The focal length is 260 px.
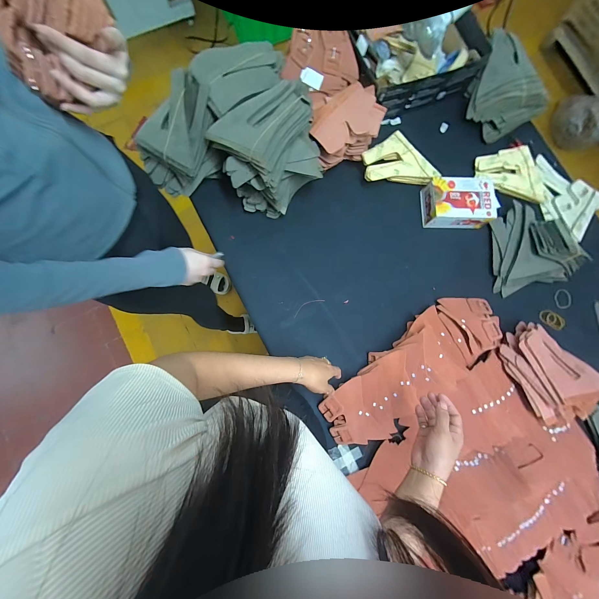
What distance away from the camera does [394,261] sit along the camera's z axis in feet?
2.266

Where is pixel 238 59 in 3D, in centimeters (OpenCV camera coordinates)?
(-13.2, -52.0, 55.8)

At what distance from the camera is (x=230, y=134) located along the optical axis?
53.5 centimetres

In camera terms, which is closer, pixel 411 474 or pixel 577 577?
pixel 411 474

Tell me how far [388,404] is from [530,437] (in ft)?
1.048

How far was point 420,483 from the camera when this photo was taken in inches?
15.59

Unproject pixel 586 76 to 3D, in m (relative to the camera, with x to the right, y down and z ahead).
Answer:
(1.706, -1.328, 1.536)

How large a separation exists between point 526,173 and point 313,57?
62.7cm

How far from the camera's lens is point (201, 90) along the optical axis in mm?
553

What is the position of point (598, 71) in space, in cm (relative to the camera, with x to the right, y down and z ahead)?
(172.5, -131.8, 149.1)

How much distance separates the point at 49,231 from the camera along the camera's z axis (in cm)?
36.9

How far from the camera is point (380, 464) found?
0.588 meters

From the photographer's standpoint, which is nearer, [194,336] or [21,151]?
[21,151]

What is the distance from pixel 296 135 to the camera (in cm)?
55.4

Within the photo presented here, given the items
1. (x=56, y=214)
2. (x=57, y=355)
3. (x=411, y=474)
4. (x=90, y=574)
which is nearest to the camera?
(x=90, y=574)

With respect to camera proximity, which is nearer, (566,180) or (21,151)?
(21,151)

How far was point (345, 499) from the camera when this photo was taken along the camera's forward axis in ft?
0.875

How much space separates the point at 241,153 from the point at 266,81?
183 millimetres

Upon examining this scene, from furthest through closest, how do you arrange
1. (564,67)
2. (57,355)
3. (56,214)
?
(564,67) > (57,355) > (56,214)

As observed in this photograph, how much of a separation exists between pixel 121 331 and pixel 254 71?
1.324 meters

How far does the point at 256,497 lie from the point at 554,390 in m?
0.699

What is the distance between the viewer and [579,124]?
55.66 inches

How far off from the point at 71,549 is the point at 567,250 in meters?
0.877
